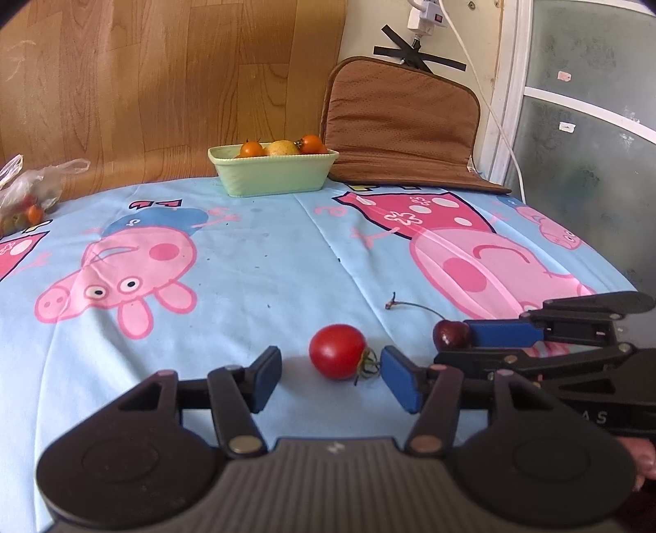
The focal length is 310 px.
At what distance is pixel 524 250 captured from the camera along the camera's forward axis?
0.318 meters

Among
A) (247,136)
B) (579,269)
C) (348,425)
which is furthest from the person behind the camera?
(247,136)

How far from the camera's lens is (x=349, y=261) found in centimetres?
25.6

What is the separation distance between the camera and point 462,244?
0.308 metres

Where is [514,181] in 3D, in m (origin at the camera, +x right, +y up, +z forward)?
(0.442, 0.247, 0.632)

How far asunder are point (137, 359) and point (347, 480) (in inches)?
6.27

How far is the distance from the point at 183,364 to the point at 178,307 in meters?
0.052

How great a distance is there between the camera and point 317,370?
6.23 inches

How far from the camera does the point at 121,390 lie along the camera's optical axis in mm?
131

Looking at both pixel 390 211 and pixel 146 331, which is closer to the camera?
pixel 146 331

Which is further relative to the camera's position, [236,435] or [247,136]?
[247,136]

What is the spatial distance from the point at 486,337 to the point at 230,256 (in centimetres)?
21.0

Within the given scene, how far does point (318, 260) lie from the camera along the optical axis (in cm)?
25.6

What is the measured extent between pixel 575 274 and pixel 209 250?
408mm

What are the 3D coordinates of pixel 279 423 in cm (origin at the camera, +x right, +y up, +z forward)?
(-2.7, -6.9, 13.6)

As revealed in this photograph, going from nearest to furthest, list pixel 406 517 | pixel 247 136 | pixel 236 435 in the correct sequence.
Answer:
pixel 406 517 → pixel 236 435 → pixel 247 136

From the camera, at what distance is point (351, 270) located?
0.246 meters

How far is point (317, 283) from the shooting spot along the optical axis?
0.752ft

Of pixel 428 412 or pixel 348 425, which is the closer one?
pixel 428 412

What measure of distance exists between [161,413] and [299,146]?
387mm

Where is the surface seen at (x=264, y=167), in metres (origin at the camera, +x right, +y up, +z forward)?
(-0.088, 0.141, 0.354)

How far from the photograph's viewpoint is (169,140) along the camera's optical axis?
45.3 cm

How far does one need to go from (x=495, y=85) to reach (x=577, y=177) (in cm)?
31.4
